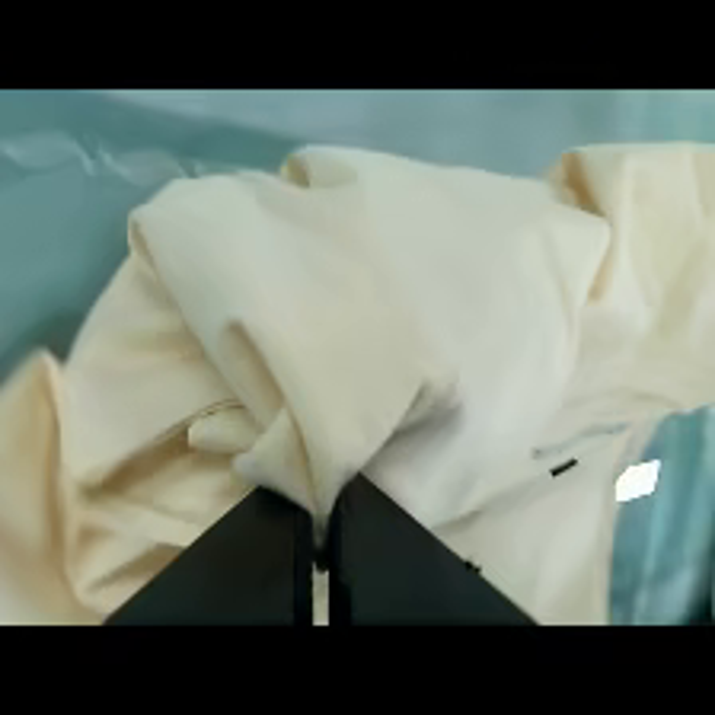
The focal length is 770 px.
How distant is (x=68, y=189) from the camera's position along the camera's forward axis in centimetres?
22.9

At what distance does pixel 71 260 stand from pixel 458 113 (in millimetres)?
188

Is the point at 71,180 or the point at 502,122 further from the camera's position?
the point at 502,122

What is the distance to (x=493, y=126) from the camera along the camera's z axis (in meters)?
0.355

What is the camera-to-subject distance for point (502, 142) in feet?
1.186

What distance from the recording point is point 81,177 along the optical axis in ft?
0.759

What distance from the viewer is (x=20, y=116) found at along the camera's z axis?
21.7cm

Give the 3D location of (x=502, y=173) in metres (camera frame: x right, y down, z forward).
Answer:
(0.081, -0.094, 0.365)

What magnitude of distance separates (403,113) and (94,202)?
14.1 centimetres

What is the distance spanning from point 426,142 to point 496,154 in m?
0.050

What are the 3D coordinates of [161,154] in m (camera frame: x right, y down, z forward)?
(-0.056, -0.070, 0.248)

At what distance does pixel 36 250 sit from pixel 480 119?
212 millimetres

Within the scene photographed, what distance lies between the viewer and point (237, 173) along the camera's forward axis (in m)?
0.268

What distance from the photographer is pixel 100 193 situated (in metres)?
0.236

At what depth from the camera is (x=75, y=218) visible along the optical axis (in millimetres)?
232

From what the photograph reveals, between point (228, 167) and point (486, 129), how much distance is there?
0.144m

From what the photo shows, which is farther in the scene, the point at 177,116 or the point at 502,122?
the point at 502,122

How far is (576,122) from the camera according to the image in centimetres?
39.9

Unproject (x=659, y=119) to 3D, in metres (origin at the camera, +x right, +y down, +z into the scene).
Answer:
(0.193, -0.148, 0.454)
